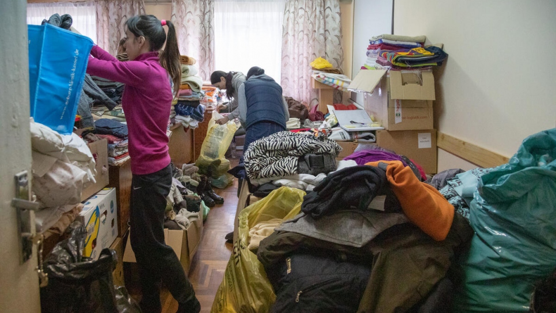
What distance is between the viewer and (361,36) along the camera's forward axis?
484cm

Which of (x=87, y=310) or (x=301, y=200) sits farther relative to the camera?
(x=301, y=200)

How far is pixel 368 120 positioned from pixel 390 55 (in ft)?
2.02

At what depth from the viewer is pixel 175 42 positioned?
73.0 inches

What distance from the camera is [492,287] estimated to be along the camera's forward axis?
1.21 meters

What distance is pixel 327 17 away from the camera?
17.5ft

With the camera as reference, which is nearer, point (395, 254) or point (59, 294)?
point (59, 294)

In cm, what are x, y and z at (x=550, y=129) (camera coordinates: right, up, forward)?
(84, 8, 125)

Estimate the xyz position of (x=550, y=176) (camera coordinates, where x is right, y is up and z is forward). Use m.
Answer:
(0.77, -0.06, 1.14)

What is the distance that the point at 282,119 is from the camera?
9.32 ft

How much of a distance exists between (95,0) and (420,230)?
5.38 meters

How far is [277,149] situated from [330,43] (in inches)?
141

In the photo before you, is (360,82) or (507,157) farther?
(360,82)

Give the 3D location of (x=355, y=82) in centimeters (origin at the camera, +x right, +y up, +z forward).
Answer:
(63, 60, 328)

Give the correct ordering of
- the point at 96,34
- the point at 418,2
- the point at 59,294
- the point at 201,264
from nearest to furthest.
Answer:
the point at 59,294 < the point at 201,264 < the point at 418,2 < the point at 96,34

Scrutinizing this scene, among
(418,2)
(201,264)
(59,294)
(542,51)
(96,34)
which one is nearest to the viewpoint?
(59,294)

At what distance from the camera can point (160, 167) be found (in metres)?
1.74

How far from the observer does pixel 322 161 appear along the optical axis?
2070 millimetres

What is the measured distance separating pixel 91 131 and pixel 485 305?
1788 millimetres

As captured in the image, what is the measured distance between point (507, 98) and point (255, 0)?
4.10m

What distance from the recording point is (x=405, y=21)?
3418mm

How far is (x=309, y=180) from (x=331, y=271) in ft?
2.41

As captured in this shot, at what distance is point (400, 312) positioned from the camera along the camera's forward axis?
3.92 ft
